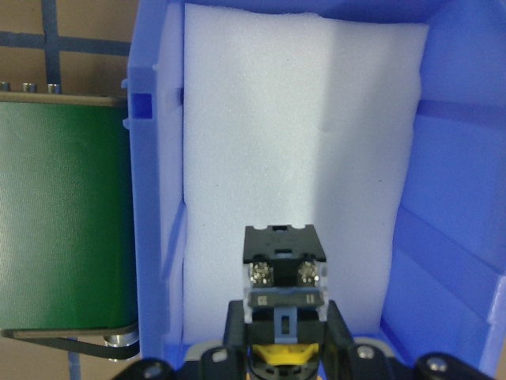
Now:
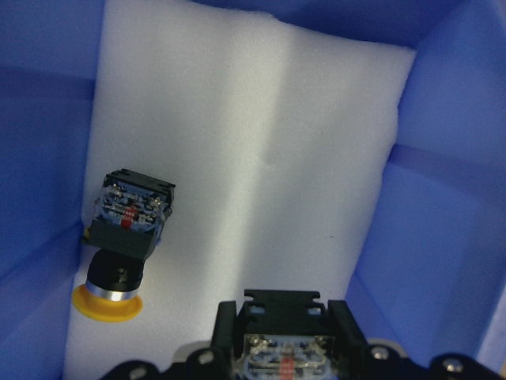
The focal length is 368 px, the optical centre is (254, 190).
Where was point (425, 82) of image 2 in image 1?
[442, 50]
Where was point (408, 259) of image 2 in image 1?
[449, 184]
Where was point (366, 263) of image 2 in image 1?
[410, 196]
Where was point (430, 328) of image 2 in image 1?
[476, 226]
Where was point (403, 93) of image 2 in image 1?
[422, 59]
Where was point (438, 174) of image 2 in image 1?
[465, 118]
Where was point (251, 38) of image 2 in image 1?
[302, 34]
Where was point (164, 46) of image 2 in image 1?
[234, 51]
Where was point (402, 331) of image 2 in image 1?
[453, 235]
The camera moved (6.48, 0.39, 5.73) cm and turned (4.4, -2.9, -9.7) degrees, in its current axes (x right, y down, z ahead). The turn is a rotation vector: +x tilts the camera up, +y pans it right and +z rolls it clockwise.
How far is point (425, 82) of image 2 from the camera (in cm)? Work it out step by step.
In image 1: (442, 50)
Lens distortion: small
With the camera's turn undone = (442, 50) rotated by (-4.4, 2.9, 9.7) degrees = (480, 113)
Parallax in x = 480 − 425 = 55 px
Pixels from centre = 480 − 254 = 226 px
Depth = (focal length × move right − pixels from centre × move ahead) ÷ parallax = (368 × 6.48 − 226 × 5.73) ÷ 55 = (2384.64 − 1294.98) ÷ 55 = 1089.66 ÷ 55 = 19.8 cm
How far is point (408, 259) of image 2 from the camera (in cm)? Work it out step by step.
In image 1: (449, 184)
Lens distortion: small
With the camera's turn undone = (449, 184) rotated by (-4.4, 2.9, 9.7) degrees = (470, 248)
Parallax in x = 470 − 408 = 62 px
Pixels from centre = 470 − 254 = 216 px
Depth = (focal length × move right − pixels from centre × move ahead) ÷ parallax = (368 × 6.48 − 216 × 5.73) ÷ 62 = (2384.64 − 1237.68) ÷ 62 = 1146.96 ÷ 62 = 18.5 cm
